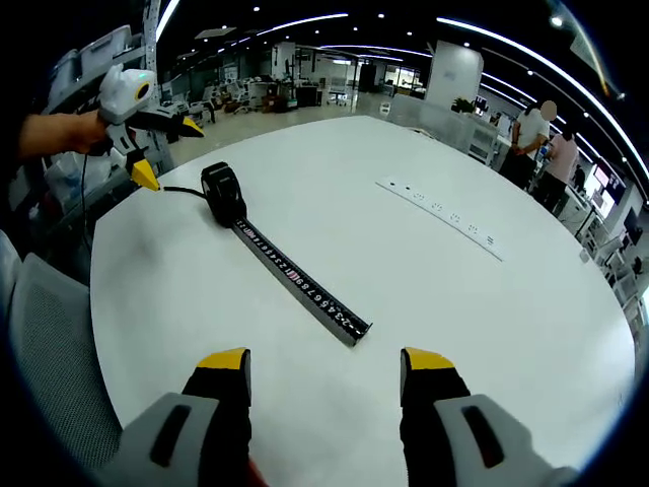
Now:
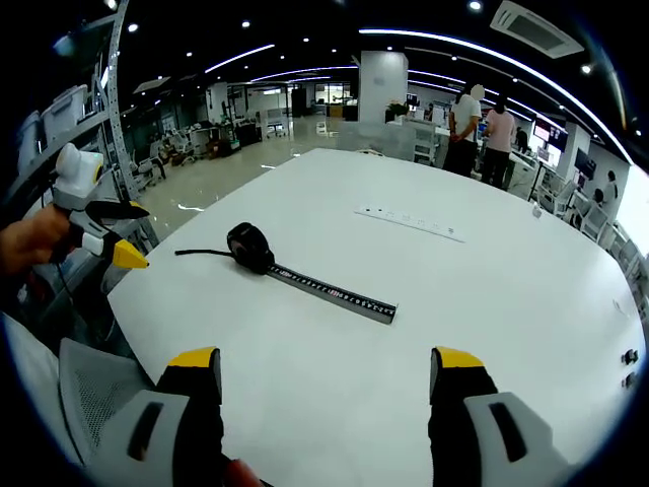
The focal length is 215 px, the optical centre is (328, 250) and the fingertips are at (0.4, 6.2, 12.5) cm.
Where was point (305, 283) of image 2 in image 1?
[265, 251]
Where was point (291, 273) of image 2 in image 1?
[256, 234]
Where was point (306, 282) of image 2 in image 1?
[267, 250]
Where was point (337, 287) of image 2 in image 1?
[299, 268]
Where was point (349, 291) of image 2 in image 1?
[313, 279]
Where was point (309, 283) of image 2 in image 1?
[269, 252]
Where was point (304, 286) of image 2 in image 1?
[262, 255]
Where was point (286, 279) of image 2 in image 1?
[247, 240]
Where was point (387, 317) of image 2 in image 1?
[351, 337]
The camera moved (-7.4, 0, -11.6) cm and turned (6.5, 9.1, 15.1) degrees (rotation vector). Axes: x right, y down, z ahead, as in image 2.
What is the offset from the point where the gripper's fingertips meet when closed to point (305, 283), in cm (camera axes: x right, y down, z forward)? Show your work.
Match in image 1: (265, 251)
Lens distortion: small
With the camera's turn undone = (265, 251) rotated by (-6.5, -9.1, -15.1) degrees = (231, 298)
Shift in x = 231 − 305 = -74 px
Pixels from centre = 231 − 328 = -97 px
Depth = (focal length × move right − pixels from centre × move ahead) ÷ shift = (215 × (-7.4) − (-97) × (-11.6)) ÷ (-74) = (-1591 − 1125.2) ÷ (-74) = -2716.2 ÷ (-74) = 36.7 cm
Right of the camera = (x − centre x) × depth ÷ focal length = (305 − 328) × 36.7 ÷ 215 = -3.9 cm
Down from the camera = (y − centre y) × depth ÷ focal length = (283 − 250) × 36.7 ÷ 215 = 5.6 cm
Offset = (right, down, depth) − fingertips = (-3.9, 5.6, 36.7) − (0.4, 6.2, 12.5) = (-4.3, -0.6, 24.2) cm
Between the fingers? no
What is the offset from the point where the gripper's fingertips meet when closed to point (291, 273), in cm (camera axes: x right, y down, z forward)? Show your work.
Match in image 1: (256, 234)
Lens distortion: small
With the camera's turn undone = (256, 234) rotated by (-6.5, -9.1, -15.1) degrees = (217, 283)
Shift in x = 217 − 291 = -74 px
Pixels from centre = 217 − 328 = -111 px
Depth = (focal length × move right − pixels from centre × move ahead) ÷ shift = (215 × (-7.4) − (-111) × (-11.6)) ÷ (-74) = (-1591 − 1287.6) ÷ (-74) = -2878.6 ÷ (-74) = 38.9 cm
Right of the camera = (x − centre x) × depth ÷ focal length = (291 − 328) × 38.9 ÷ 215 = -6.7 cm
Down from the camera = (y − centre y) × depth ÷ focal length = (273 − 250) × 38.9 ÷ 215 = 4.2 cm
Offset = (right, down, depth) − fingertips = (-6.7, 4.2, 38.9) − (0.4, 6.2, 12.5) = (-7.1, -2.0, 26.4) cm
Between the fingers? no
